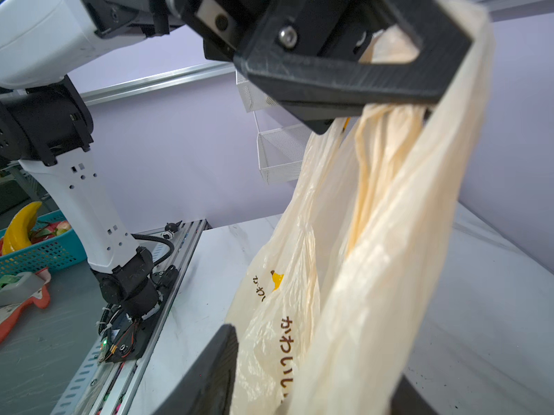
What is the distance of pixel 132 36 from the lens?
192mm

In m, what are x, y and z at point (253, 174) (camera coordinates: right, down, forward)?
(-0.068, -0.095, 0.708)

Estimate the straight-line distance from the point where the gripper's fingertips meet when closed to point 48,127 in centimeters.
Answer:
37.7

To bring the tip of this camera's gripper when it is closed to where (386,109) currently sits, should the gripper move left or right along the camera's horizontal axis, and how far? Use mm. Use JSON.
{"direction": "right", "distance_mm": 32}

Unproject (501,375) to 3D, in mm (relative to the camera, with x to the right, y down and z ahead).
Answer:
(288, 201, 287)

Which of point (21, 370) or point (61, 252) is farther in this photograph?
point (61, 252)

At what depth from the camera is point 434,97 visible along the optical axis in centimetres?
6.3

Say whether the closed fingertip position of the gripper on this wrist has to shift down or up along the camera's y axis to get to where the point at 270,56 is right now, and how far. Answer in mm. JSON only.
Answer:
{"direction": "up", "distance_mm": 104}

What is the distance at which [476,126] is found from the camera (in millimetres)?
59

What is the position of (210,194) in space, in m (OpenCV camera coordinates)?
(-0.208, -0.038, 0.746)

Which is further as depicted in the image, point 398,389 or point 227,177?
point 227,177

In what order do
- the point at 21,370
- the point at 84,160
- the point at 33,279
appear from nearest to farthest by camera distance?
the point at 84,160 < the point at 21,370 < the point at 33,279

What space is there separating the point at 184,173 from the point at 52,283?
45.4cm

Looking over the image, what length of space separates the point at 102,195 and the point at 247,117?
0.377m

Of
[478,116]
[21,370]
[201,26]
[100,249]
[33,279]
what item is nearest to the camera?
[478,116]

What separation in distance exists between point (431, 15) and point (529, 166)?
527 mm

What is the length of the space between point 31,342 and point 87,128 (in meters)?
0.489

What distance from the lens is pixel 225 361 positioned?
83 mm

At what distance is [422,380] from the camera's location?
1.003 feet

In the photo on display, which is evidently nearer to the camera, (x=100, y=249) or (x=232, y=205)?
(x=100, y=249)

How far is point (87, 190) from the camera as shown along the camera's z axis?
35.5 cm

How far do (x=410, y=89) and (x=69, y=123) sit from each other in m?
0.406

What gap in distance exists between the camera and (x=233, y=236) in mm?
678

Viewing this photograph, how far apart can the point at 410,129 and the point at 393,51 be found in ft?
0.082

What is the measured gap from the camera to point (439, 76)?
0.202 ft

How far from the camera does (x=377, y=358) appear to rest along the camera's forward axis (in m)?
0.056

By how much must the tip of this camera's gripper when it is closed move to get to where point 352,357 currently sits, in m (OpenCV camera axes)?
(0.014, -0.014, -0.040)
